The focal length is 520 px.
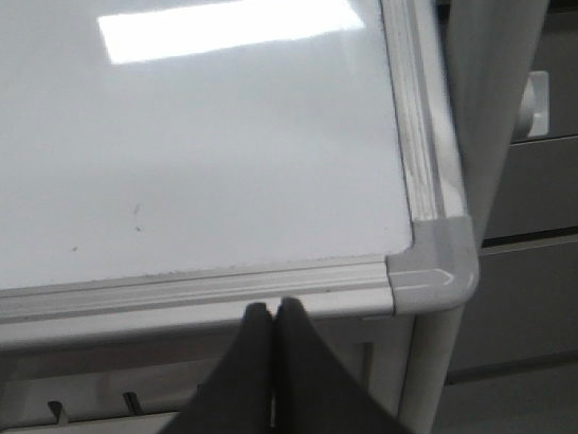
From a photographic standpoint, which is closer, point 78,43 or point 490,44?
point 490,44

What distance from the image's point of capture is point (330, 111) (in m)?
0.192

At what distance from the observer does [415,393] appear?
0.298m

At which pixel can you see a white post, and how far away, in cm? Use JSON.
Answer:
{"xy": [485, 84], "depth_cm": 17.3}

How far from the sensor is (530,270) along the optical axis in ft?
2.459

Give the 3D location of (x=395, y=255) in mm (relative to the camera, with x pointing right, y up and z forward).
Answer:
(37, -13, 182)

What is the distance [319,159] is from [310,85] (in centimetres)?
2.9

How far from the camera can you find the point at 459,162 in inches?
7.52

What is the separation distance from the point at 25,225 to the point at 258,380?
0.134 meters

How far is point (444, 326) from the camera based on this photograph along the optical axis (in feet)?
0.819

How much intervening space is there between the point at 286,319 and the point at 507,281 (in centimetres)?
73.5

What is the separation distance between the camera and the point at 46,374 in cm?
21.9

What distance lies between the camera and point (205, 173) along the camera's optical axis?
186 mm

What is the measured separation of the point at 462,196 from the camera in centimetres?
18.7

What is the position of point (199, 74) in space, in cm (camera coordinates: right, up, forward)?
(-3.3, 5.3, 19.1)

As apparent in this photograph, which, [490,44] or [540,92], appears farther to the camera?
[540,92]

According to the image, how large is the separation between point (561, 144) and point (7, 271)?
65.4 cm
